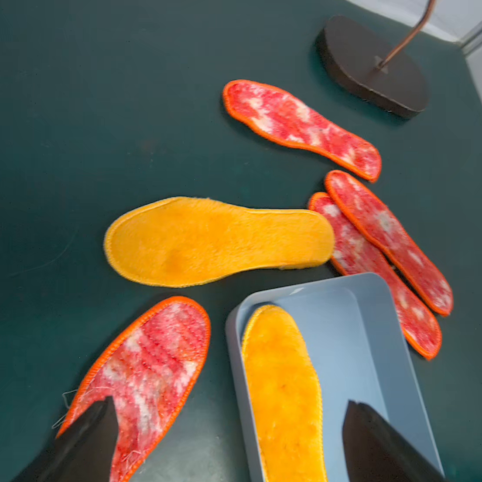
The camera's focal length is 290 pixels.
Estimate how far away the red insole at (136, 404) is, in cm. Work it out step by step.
True size ≈ 7.2 cm
Edge pixels: (89, 371), (169, 427)
Apparent size = √((169 − 89)² + (427 − 371)²) = 98 px
Distance from the camera = focal length × true size ÷ apparent size = 290 × 7.2 ÷ 98 = 21.3 cm
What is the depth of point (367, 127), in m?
0.434
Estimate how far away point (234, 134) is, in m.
0.331
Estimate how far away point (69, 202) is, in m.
0.244
